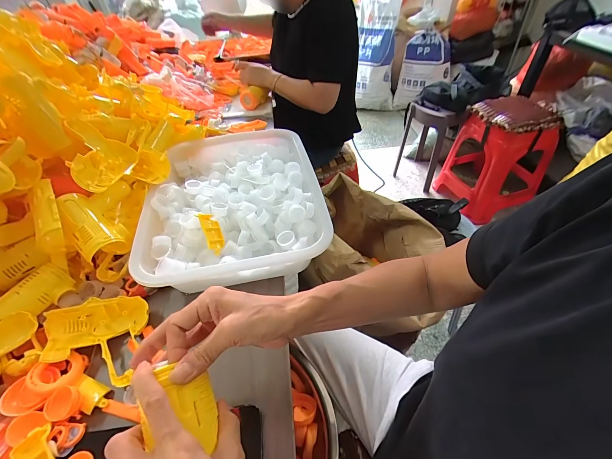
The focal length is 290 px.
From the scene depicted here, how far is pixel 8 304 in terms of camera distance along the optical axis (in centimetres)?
41.7

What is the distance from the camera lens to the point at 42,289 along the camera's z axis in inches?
17.23

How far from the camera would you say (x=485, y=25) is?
215.4 centimetres

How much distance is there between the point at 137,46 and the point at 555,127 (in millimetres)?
1651

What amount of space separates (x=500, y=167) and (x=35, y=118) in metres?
1.56

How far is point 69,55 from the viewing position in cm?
73.3

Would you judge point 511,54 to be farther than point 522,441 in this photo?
Yes

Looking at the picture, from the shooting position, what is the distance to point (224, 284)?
0.47 meters

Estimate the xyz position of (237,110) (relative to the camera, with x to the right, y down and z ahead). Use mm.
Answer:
(-214, -373, 917)

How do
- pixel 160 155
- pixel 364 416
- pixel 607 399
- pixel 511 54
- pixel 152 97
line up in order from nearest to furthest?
pixel 607 399 → pixel 364 416 → pixel 160 155 → pixel 152 97 → pixel 511 54

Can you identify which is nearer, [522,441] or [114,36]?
[522,441]

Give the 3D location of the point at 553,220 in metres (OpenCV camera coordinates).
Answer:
(0.186, -0.006, 0.221)

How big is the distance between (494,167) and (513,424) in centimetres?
141.1

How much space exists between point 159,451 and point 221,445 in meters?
0.05

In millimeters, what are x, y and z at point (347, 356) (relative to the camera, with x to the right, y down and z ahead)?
(73, 225, 517)

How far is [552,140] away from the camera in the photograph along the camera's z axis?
1.28m

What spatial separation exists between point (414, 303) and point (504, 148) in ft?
4.03

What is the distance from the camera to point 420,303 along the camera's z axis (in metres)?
0.36

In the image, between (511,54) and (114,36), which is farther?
(511,54)

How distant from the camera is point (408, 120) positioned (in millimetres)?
1535

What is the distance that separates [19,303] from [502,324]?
0.60m

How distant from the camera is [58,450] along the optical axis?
330mm

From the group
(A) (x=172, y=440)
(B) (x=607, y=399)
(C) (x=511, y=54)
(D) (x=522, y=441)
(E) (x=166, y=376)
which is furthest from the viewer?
(C) (x=511, y=54)
